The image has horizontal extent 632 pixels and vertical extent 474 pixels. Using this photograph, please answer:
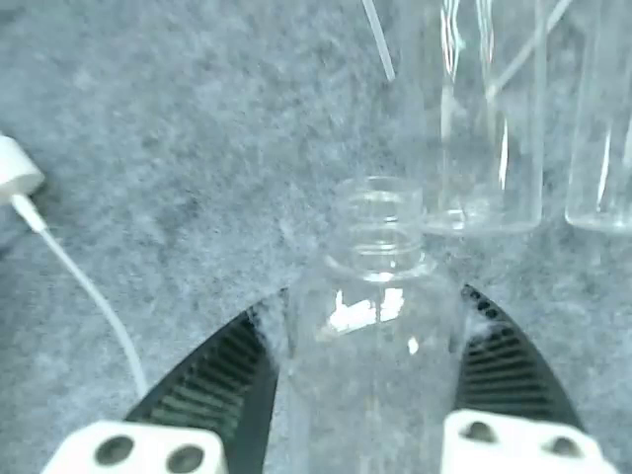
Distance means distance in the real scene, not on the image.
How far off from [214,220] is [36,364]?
0.102 metres

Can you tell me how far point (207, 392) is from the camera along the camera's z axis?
94mm

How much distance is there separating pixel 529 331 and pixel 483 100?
9.2 cm

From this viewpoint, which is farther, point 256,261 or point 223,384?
point 256,261

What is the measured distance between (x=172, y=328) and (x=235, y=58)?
0.109 m

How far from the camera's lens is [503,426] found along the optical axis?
76mm

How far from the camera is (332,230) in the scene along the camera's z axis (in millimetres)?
172

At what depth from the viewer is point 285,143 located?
0.541 ft

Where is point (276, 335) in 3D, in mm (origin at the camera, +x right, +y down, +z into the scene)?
(-10, 26, 118)

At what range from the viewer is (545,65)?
0.509 feet

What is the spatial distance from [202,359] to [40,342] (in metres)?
0.126

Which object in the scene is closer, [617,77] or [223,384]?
[223,384]

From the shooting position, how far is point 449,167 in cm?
16.5

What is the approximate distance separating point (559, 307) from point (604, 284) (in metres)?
0.019

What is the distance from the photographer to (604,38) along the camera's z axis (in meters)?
0.152

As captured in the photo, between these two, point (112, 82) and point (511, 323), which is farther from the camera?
point (112, 82)

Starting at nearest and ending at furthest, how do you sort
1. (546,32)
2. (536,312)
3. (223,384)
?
(223,384)
(546,32)
(536,312)

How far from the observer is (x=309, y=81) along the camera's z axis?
15.9 cm

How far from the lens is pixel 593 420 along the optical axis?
0.605 ft

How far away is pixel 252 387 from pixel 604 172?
14.7 centimetres

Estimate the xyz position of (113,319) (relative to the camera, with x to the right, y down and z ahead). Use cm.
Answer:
(-8.3, 3.4, 18.4)

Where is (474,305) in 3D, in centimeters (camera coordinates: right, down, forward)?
(4.1, 1.8, 11.6)

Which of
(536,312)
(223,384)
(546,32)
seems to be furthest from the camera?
(536,312)
